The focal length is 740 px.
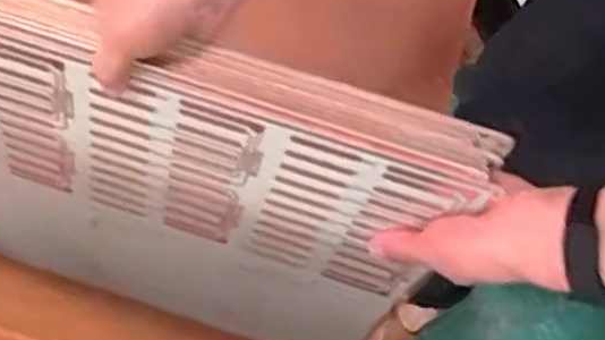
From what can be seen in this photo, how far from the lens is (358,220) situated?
619 mm

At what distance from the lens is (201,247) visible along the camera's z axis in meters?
0.722

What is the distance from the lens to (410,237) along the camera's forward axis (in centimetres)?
60.9

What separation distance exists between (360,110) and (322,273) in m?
0.216

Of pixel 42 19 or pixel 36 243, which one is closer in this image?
pixel 42 19

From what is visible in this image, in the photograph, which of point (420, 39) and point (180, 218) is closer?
point (180, 218)

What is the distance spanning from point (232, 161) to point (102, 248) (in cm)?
26.1

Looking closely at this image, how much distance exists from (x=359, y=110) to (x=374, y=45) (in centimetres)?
51.6

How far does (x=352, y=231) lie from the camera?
25.08 inches

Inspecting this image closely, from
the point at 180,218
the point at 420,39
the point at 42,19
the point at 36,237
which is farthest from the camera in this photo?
the point at 420,39

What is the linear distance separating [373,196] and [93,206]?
0.946ft

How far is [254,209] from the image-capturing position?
0.646 metres

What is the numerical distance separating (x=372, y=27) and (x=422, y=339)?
0.510 meters

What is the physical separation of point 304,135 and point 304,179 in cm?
5.4

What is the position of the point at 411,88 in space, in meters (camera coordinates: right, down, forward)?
(0.145, -0.112, 1.070)

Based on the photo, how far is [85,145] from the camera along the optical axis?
0.626 meters

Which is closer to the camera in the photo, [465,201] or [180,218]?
[465,201]

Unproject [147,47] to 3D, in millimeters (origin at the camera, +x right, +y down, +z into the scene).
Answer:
(-107, -85, 503)

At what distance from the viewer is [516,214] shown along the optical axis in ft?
1.815

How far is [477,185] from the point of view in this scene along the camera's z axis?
1.804 feet

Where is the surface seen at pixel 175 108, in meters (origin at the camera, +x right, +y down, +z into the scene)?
(-0.097, -0.047, 0.551)

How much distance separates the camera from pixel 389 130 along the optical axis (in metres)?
0.541

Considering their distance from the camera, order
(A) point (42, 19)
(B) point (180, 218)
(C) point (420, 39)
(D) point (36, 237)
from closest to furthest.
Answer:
(A) point (42, 19) → (B) point (180, 218) → (D) point (36, 237) → (C) point (420, 39)
